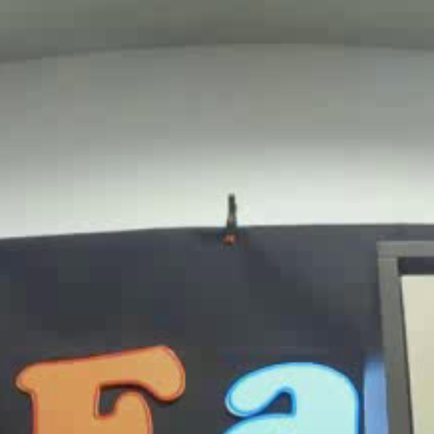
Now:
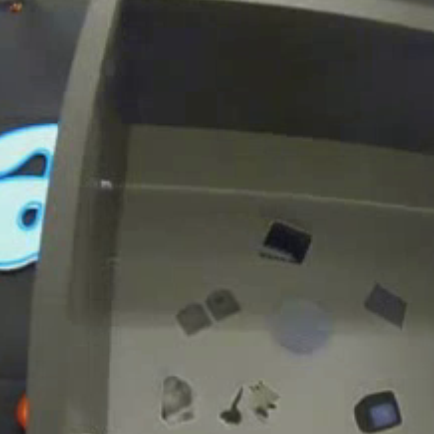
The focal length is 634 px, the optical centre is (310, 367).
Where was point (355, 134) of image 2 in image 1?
out of view
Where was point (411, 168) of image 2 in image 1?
out of view
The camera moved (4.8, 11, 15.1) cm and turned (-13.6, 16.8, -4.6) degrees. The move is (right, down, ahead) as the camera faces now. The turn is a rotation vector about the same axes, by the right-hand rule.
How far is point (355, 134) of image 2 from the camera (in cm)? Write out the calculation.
Match in image 1: out of view, so can't triangulate
Depth by eye ≈ 55.9 cm
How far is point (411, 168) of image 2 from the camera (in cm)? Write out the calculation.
Match in image 1: out of view, so can't triangulate
Depth by eye ≈ 60.4 cm
